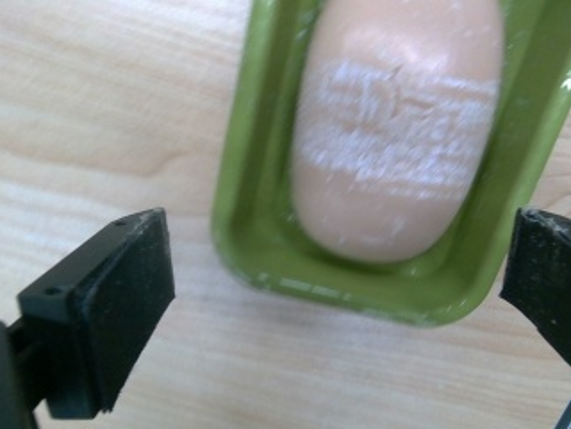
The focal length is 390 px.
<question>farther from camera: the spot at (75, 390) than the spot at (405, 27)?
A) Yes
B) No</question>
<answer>B</answer>
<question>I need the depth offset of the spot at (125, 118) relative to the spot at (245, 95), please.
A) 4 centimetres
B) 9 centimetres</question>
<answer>A</answer>
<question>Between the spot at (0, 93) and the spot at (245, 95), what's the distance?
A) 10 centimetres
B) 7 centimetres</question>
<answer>A</answer>
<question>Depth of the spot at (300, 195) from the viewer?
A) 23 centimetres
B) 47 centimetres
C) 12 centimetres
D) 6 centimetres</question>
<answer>C</answer>
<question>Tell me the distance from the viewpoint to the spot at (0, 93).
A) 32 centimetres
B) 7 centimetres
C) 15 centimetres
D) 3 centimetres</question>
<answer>C</answer>
